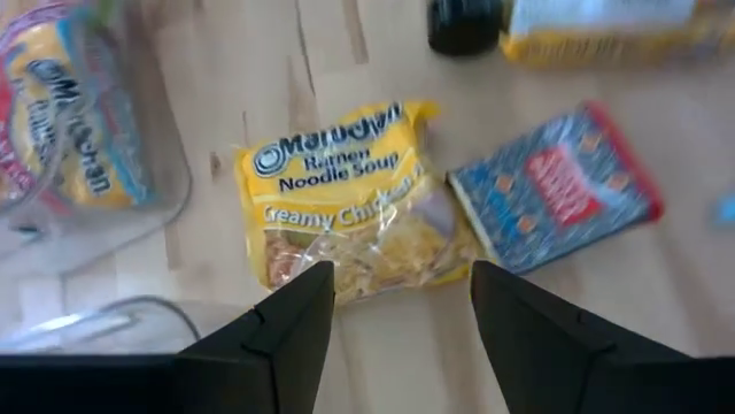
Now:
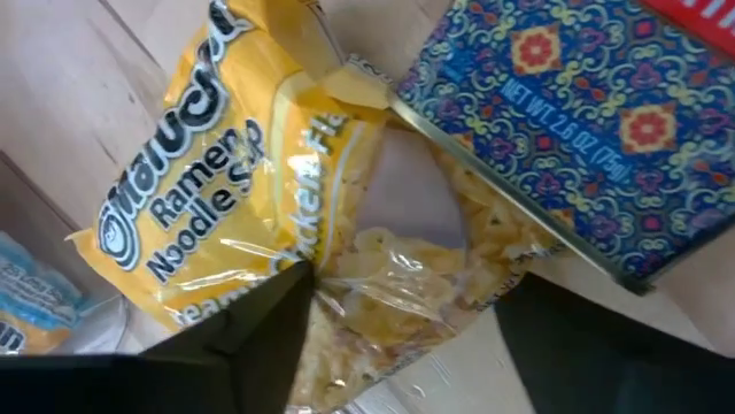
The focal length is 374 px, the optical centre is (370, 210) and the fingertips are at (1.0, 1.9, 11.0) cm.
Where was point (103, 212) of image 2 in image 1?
[269, 145]
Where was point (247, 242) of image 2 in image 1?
[337, 197]
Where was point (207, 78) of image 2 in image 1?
[368, 124]
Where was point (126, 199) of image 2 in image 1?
[292, 147]
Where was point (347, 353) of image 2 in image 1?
[357, 274]
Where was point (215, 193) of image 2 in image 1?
[343, 170]
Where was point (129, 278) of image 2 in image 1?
[256, 181]
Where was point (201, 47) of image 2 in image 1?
[377, 112]
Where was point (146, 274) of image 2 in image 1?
[274, 183]
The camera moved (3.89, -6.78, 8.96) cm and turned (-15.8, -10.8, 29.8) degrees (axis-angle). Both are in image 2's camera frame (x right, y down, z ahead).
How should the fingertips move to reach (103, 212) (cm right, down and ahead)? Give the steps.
In image 1: (269, 145)
Lens distortion: small
Corrected for the turn = (269, 145) rotated by (15.8, 10.8, -29.8) degrees = (289, 85)
Disparity in x = 289 - 103 = 186 px
Pixels from centre = 289 - 370 = -81 px
Depth = (focal length * move right - pixels from centre * move ahead) / disparity = (374 * 3.89 - (-81) * 8.96) / 186 = (1454.86 - (-725.76)) / 186 = 2180.62 / 186 = 11.7 cm
Right of the camera ~ -8.5 cm
Down from the camera ~ 0.1 cm
From the fingertips = (right, down, depth) - fingertips = (-8.5, 0.1, 11.7) - (1.0, 1.9, 11.0) = (-9.5, -1.8, 0.7) cm
Between the fingers? no
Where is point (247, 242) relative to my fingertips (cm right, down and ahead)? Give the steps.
In image 1: (337, 197)
Lens distortion: small
Corrected for the turn = (337, 197) rotated by (15.8, 10.8, -29.8) degrees = (376, 95)
Disparity in y = 95 - 242 = -147 px
Pixels from centre = 95 - 210 = -115 px
Depth = (focal length * move down - pixels from centre * move ahead) / disparity = (374 * (-6.78) - (-115) * 8.96) / (-147) = (-2535.72 - (-1030.4)) / (-147) = -1505.32 / (-147) = 10.2 cm
Right of the camera = (x - centre x) * depth / focal length = (247 - 370) * 10.2 / 374 = -3.4 cm
Down from the camera = (y - centre y) * depth / focal length = (242 - 210) * 10.2 / 374 = 0.9 cm
From the fingertips = (right, down, depth) - fingertips = (-3.4, 0.9, 10.2) - (1.0, 1.9, 11.0) = (-4.4, -1.0, -0.8) cm
Between the fingers? maybe
